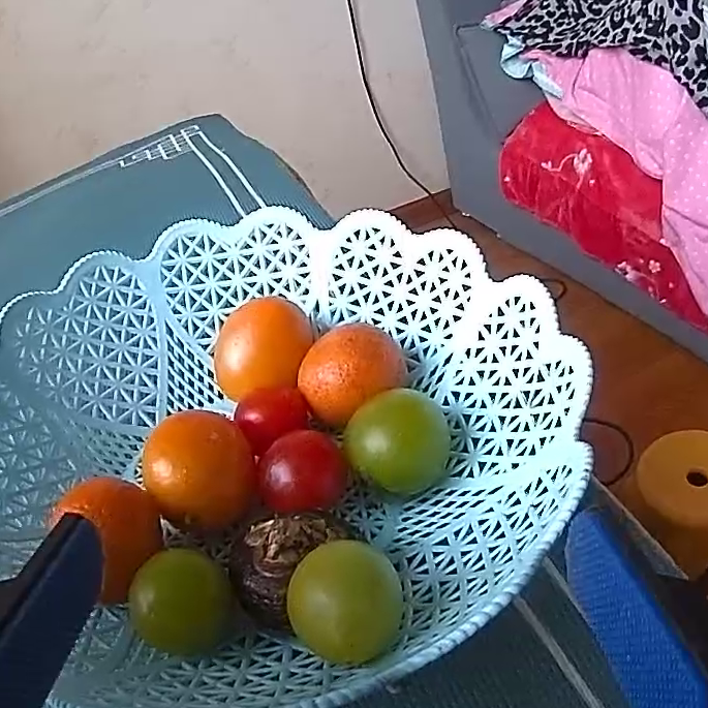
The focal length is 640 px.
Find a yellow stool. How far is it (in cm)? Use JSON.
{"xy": [694, 478], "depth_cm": 81.4}
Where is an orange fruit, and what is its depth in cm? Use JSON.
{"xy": [349, 365], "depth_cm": 21.2}
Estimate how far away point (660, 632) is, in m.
0.07
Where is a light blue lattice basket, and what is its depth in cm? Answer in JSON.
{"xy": [91, 361], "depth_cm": 24.5}
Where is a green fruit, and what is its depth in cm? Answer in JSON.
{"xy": [343, 589], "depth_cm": 13.1}
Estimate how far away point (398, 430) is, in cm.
19.0
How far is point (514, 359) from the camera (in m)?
0.20
